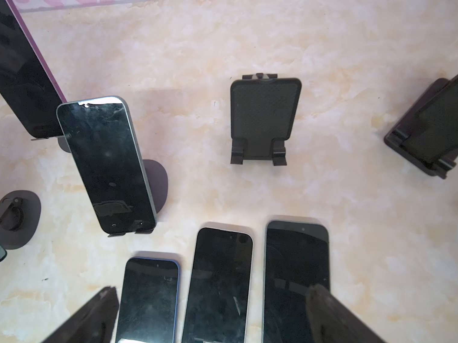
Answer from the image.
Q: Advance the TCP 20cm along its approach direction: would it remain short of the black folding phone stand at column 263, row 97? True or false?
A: False
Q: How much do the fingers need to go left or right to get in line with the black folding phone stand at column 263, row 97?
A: 5.6cm to the right
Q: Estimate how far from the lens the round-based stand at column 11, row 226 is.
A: 29.7cm
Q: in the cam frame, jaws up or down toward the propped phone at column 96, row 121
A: Up
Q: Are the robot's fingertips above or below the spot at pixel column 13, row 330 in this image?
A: Above
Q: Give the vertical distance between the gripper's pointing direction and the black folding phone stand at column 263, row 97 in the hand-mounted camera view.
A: 6.7cm up
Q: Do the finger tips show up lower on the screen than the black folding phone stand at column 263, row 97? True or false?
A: True
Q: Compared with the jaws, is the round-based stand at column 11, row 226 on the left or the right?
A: Left
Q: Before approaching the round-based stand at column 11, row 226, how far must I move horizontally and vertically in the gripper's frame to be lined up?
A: 28.8cm to the left, 10.0cm down
